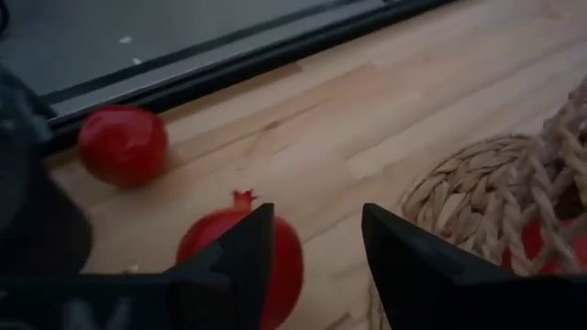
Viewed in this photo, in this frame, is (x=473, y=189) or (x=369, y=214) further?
(x=473, y=189)

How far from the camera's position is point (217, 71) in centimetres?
29.7

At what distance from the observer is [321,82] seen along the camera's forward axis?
315mm

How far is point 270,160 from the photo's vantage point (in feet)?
0.881

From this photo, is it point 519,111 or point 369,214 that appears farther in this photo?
point 519,111

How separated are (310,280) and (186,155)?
0.498 ft

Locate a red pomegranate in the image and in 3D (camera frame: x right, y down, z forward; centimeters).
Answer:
[288,261], at (-0.4, 5.4, 16.9)

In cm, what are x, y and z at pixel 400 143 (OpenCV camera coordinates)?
(10.0, -2.2, 28.4)

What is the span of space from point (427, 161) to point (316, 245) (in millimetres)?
132

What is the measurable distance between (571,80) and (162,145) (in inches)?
17.31

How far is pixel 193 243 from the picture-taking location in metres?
0.157

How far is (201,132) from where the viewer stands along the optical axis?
27.9cm

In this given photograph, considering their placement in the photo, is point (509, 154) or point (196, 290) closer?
point (196, 290)

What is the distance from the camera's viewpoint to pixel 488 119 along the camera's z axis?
30.3cm

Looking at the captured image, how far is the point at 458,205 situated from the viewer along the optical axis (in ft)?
0.808

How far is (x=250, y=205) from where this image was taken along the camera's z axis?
0.244m

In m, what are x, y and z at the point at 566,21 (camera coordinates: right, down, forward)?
(0.353, -0.189, 0.384)

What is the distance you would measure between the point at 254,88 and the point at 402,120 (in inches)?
6.05
